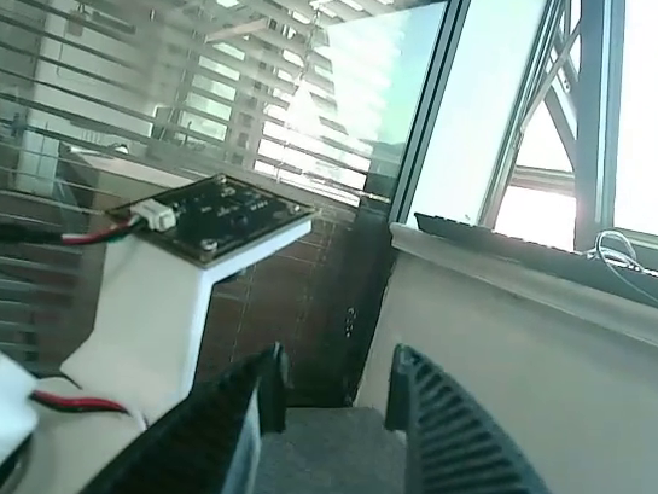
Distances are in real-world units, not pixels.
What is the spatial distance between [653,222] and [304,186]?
0.523 meters

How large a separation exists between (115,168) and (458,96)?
46.2 centimetres

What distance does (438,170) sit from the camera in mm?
776

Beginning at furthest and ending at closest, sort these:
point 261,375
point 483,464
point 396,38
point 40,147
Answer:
point 396,38 > point 40,147 > point 261,375 > point 483,464

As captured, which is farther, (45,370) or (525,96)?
(525,96)

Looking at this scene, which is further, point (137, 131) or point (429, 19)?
point (429, 19)

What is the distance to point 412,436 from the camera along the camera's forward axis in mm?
96

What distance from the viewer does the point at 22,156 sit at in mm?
534

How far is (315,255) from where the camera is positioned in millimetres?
734

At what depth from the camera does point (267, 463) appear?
583mm

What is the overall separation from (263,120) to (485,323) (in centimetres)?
34.8

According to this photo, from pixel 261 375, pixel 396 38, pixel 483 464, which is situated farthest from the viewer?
pixel 396 38

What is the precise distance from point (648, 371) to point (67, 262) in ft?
1.859

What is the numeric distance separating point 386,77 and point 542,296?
365 millimetres

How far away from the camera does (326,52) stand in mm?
675

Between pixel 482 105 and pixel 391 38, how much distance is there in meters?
0.170

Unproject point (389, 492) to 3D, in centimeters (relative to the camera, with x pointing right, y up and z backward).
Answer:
(6.6, -26.7, -59.1)

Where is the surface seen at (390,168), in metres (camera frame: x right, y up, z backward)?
(0.086, 0.109, -0.757)

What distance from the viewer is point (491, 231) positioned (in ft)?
1.815

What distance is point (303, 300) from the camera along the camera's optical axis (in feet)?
2.427

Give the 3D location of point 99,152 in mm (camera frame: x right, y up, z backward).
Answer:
(-239, 98, -570)

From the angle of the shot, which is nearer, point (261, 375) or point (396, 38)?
point (261, 375)

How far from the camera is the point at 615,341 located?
471 mm
